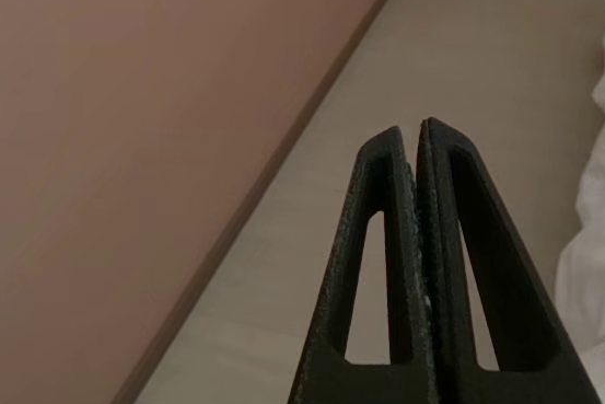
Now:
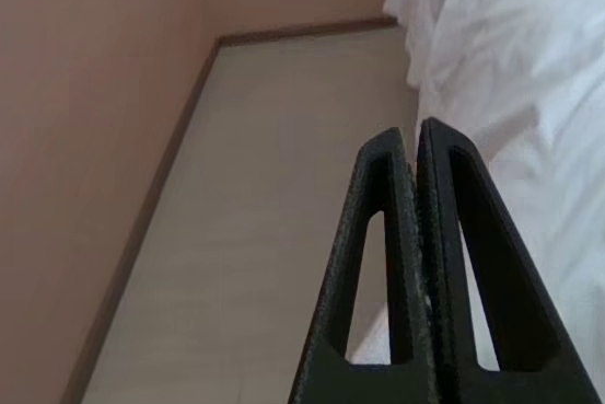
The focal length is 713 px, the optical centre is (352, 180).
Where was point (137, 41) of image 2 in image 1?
out of view
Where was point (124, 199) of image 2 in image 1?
[274, 128]
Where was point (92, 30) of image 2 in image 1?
out of view
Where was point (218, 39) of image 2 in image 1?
out of view
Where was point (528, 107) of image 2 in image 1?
out of view
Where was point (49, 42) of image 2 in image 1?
out of view
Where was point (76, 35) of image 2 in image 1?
out of view
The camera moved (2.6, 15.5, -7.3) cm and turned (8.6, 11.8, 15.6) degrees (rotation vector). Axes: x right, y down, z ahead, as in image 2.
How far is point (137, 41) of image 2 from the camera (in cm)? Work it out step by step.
Match in image 1: out of view, so can't triangulate
Depth by eye ≈ 169.1 cm
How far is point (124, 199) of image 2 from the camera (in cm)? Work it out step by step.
Match in image 1: (274, 128)
Lens distortion: small
Without the rotation = (274, 128) rotated by (-8.6, -11.8, -15.6) degrees = (124, 279)
Disparity in y = 279 - 199 = 80 px
Pixels from centre = 279 - 180 = 99 px
Depth = (focal length · move down - pixels from centre · move ahead) / disparity = (713 · 15.5 - 99 · (-7.3)) / 80 = (11051.5 - (-722.7)) / 80 = 11774.2 / 80 = 147.2 cm
